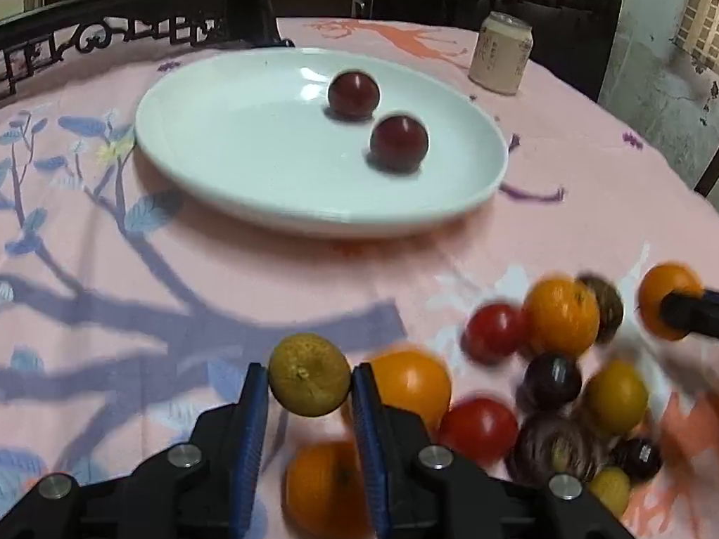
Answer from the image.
Test: the greenish-yellow citrus width greater than 10 mm?
a. Yes b. No
a.
Is the white plate or the greenish-yellow citrus the nearer one?
a. the greenish-yellow citrus b. the white plate
a.
Identify the one closer to the camera: the round table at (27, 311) or the beige jar.
a. the round table b. the beige jar
a.
